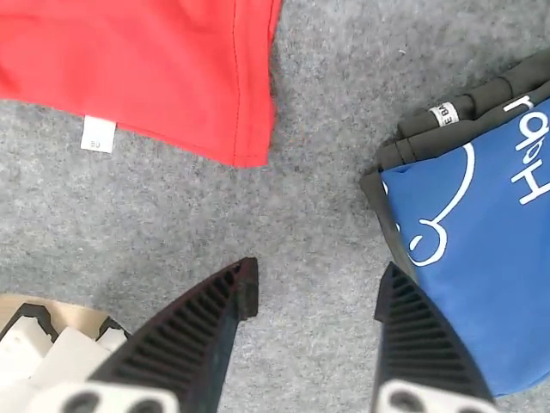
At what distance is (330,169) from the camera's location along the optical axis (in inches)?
8.65

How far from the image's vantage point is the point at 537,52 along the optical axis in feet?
0.653

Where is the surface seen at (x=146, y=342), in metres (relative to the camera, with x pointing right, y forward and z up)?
(-0.031, 0.090, -0.031)

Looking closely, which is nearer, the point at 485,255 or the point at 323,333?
the point at 485,255

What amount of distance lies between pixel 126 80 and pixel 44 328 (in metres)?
0.171

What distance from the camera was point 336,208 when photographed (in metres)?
0.228

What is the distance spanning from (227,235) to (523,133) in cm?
16.6

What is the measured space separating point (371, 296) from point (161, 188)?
0.481ft

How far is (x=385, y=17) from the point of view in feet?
0.631

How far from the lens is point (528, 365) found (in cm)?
21.9

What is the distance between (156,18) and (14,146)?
10.6 centimetres

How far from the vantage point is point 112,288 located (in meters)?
0.245

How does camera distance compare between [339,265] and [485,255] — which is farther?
[339,265]

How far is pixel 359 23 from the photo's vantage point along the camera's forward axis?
193 millimetres

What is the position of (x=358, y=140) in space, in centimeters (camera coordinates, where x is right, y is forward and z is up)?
(4.2, 21.4, 3.7)

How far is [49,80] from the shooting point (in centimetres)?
19.9

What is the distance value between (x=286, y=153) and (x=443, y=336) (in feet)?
0.468

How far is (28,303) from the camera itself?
9.85 inches

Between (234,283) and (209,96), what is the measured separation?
0.119 metres

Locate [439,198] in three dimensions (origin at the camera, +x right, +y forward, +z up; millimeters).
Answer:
(78, 194, 4)

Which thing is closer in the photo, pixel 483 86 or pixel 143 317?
pixel 483 86
